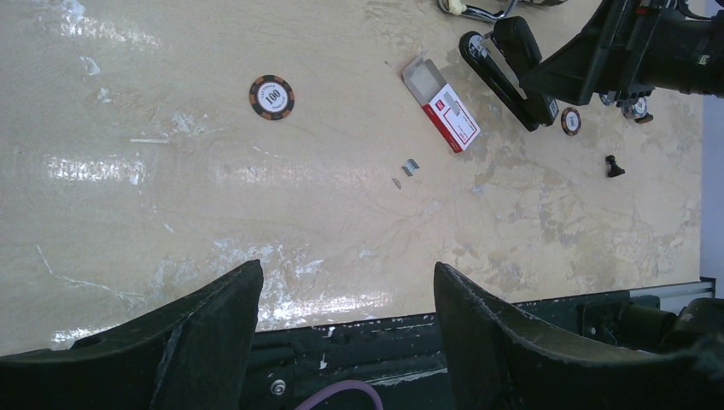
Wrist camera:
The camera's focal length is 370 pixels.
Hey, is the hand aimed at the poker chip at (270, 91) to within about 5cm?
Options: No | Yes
No
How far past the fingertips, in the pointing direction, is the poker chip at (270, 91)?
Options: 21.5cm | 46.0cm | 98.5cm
21.5cm
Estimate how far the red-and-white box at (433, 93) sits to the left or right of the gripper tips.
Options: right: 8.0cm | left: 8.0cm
right: 8.0cm
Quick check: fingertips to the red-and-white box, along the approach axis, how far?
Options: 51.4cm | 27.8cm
27.8cm
